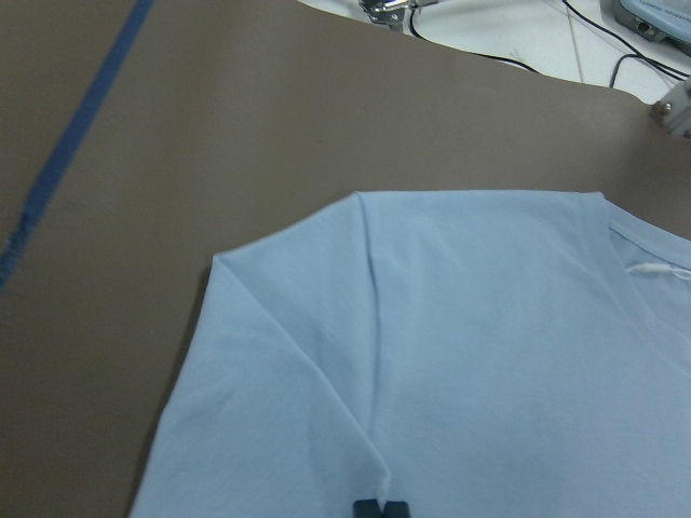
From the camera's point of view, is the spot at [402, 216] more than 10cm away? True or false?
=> true
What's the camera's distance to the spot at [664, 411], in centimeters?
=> Looks like 25.7cm.
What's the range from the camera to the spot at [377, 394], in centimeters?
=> It's 22.3cm away.
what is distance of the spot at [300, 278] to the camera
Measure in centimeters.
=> Its depth is about 24.1cm.
